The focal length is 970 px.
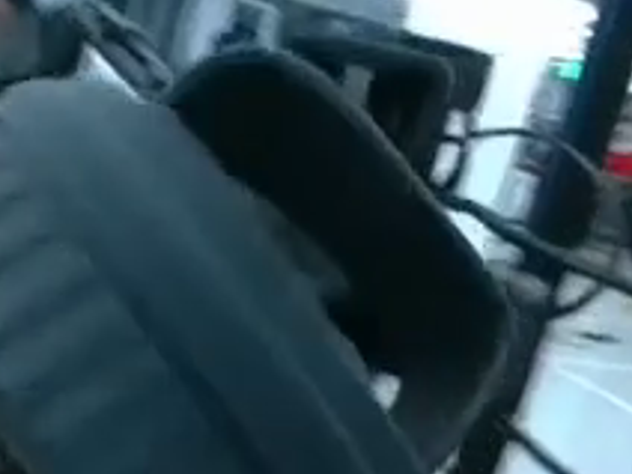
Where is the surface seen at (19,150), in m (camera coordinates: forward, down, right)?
(0.084, -0.008, -0.026)

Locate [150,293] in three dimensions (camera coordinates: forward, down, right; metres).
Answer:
(0.080, 0.005, -0.014)

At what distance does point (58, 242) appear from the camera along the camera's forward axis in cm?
8.1

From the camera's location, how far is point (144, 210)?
0.269 ft

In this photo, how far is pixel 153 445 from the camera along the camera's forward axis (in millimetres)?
78

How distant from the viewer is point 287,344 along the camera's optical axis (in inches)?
3.16

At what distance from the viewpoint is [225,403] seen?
78mm

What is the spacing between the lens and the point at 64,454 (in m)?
0.078

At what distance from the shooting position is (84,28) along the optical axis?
586mm

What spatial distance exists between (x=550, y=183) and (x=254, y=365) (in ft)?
2.245

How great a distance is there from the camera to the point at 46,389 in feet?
0.258

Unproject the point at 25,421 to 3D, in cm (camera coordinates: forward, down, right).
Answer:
(7.8, 1.6, -2.5)

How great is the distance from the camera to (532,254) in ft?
2.454
